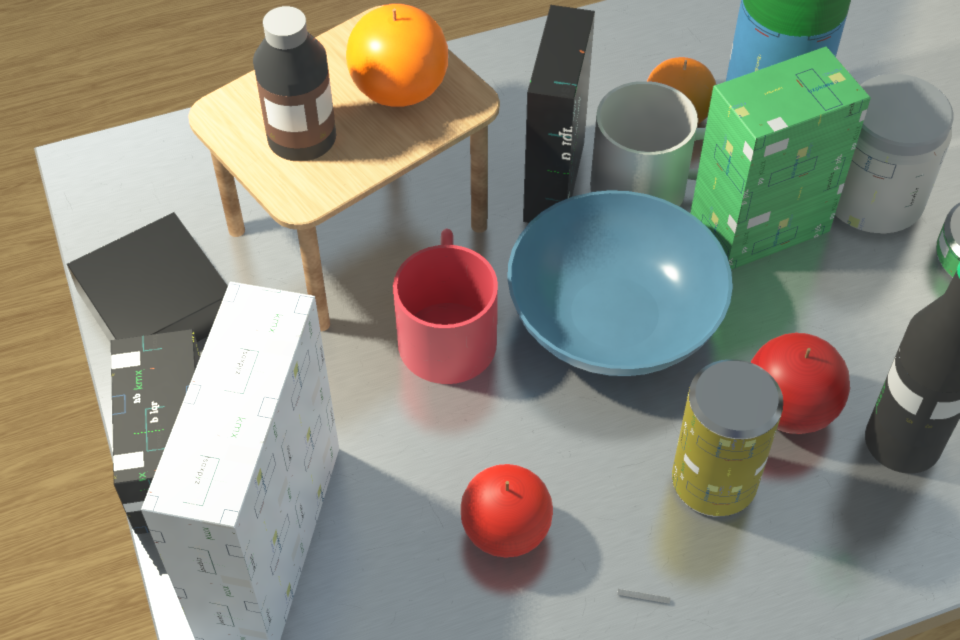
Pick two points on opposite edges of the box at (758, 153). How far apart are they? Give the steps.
Actual span ≈ 12.1 cm
Edge pixels: (703, 144), (847, 170)
Span in pixels = √((847 − 703)² + (170 − 144)²) = 146 px
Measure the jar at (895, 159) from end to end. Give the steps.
Actual span ≈ 13.4 cm
Edge pixels: (882, 232), (912, 76)
Span in pixels = √((912 − 882)² + (232 − 76)²) = 159 px
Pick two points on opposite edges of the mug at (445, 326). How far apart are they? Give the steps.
Actual span ≈ 12.4 cm
Edge pixels: (445, 229), (445, 383)
Span in pixels = 383 − 229 = 154 px
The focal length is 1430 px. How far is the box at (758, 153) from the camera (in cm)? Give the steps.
Distance = focal length × actual span / span in pixels = 1430 × 12.1 / 146 = 118.5 cm
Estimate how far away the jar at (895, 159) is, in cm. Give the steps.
Distance = focal length × actual span / span in pixels = 1430 × 13.4 / 159 = 120.5 cm
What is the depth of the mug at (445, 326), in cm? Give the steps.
Distance = focal length × actual span / span in pixels = 1430 × 12.4 / 154 = 115.1 cm
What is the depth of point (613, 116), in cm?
124.7
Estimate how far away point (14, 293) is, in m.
2.130
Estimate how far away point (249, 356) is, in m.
0.927
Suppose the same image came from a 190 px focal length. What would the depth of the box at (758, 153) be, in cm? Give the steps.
Distance = focal length × actual span / span in pixels = 190 × 12.1 / 146 = 15.7 cm
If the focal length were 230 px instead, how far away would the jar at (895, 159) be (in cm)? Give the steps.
Distance = focal length × actual span / span in pixels = 230 × 13.4 / 159 = 19.4 cm
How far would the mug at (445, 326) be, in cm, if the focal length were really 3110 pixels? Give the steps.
Distance = focal length × actual span / span in pixels = 3110 × 12.4 / 154 = 250.4 cm
